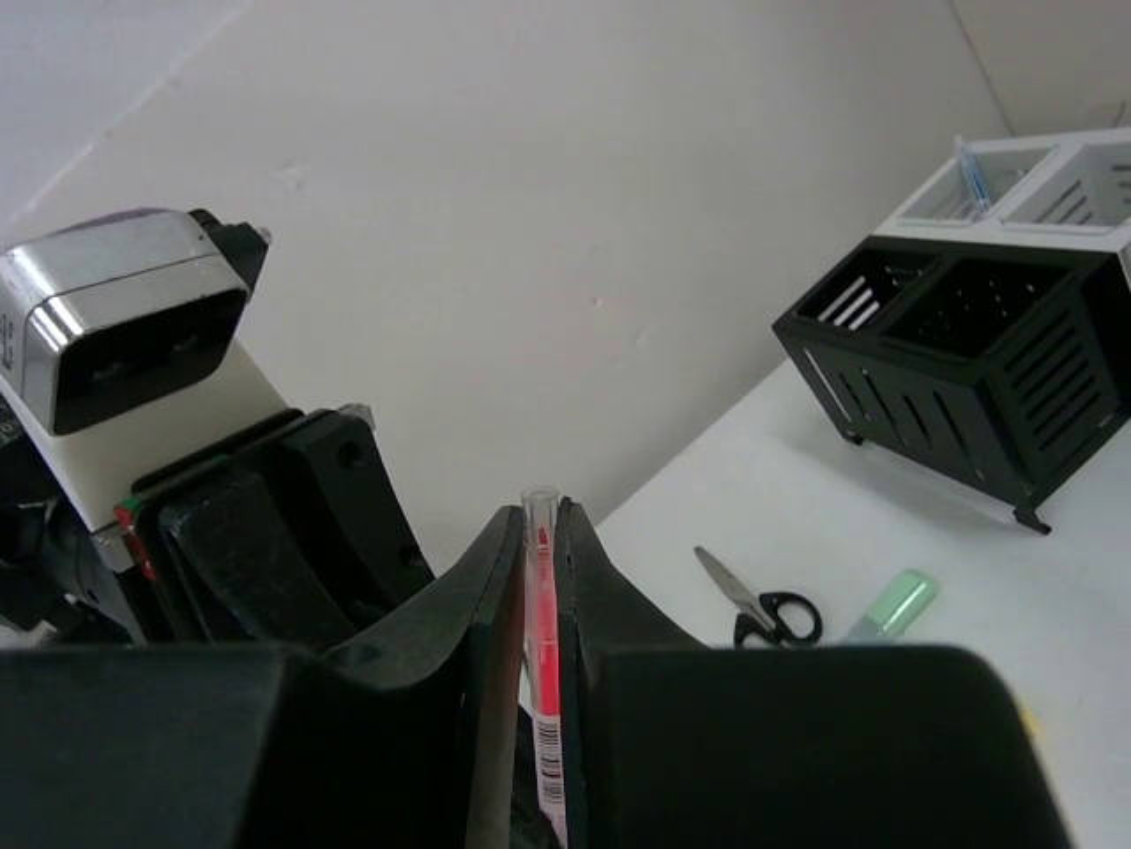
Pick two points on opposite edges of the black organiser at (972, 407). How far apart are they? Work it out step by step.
Real size: about 15.0 cm
Opposite edges: (908, 456), (1010, 246)
Size in pixels = sqrt((1010 - 908)^2 + (456 - 246)^2) = 233 px
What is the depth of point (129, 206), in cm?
57.8
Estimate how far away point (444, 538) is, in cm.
73.1
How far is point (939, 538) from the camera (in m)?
0.461
